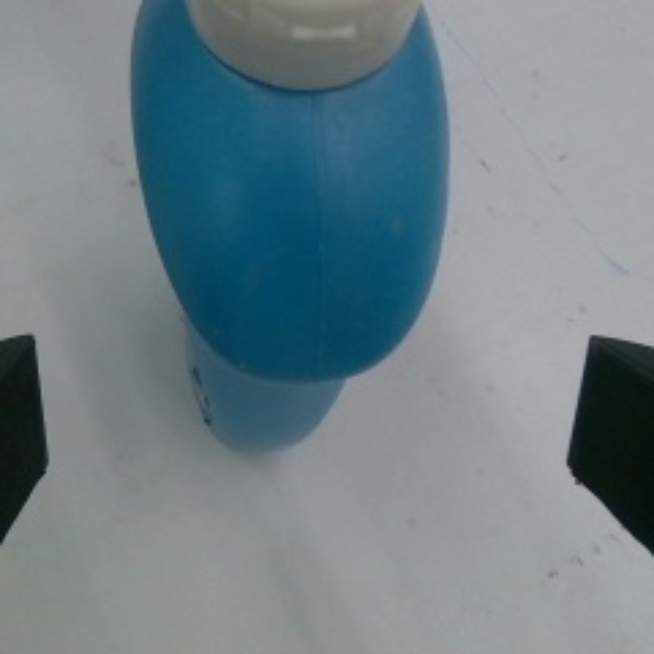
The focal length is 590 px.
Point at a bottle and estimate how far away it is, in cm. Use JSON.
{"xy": [287, 107], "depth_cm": 8.0}
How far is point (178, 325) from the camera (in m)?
0.251
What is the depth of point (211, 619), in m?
0.218
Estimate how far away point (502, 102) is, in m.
0.290
